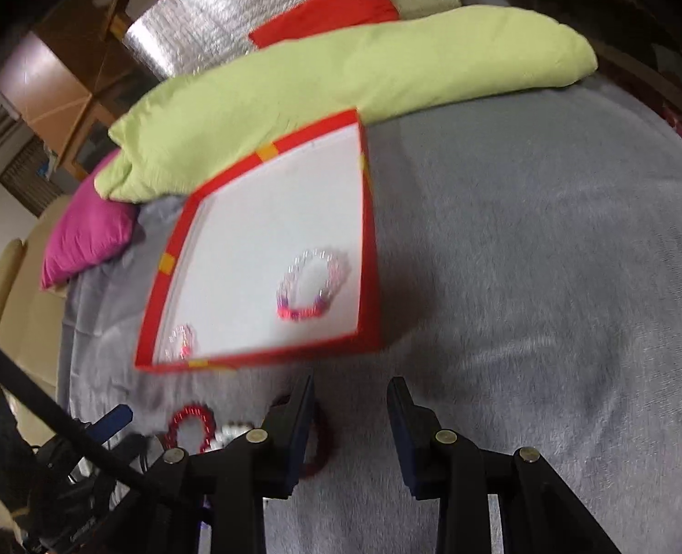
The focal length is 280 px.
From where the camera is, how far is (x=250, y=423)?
168mm

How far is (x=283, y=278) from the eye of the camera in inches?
8.49

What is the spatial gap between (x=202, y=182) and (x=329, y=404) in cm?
39.9

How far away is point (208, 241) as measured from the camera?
0.31 m

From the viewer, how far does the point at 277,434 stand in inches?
3.01

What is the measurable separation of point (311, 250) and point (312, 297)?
43 millimetres

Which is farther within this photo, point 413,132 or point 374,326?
point 413,132

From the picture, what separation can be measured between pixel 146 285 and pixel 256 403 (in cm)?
32.5

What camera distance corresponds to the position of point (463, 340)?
5.47 inches

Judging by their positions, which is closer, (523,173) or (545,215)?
(545,215)

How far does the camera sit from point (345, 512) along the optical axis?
0.374ft

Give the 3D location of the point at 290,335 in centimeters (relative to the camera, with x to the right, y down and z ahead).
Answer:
(-3.4, 3.9, 18.7)

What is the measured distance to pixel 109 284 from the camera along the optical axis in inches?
20.82

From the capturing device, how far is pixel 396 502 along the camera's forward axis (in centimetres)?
10.8

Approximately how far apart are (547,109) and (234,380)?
0.41m

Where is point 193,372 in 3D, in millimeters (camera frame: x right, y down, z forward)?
(-134, 82, 219)

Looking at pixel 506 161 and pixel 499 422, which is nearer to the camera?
pixel 499 422

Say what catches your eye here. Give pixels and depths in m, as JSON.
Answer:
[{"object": "red box", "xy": [369, 244], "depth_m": 0.182}]
